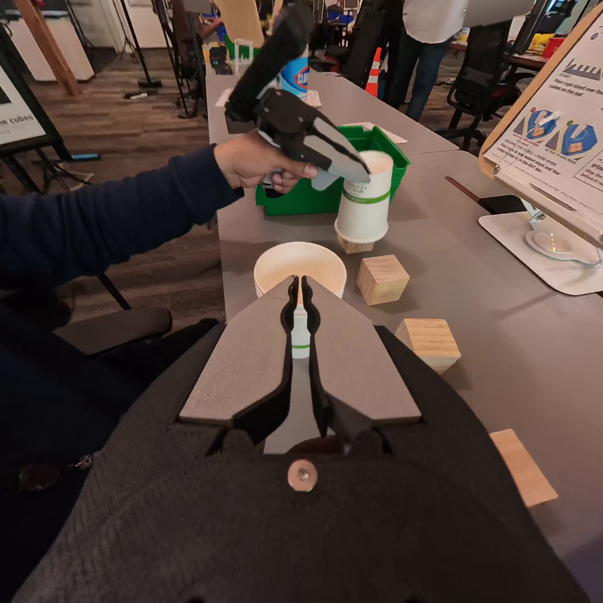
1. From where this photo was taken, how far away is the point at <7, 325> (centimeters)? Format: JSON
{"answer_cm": 28.0}
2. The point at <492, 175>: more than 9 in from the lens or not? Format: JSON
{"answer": true}
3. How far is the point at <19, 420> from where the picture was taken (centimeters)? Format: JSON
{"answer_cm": 24.7}
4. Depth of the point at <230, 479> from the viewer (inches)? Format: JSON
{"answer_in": 1.9}
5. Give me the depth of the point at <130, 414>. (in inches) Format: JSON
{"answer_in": 2.5}
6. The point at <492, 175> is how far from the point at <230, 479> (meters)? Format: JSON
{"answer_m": 0.592}
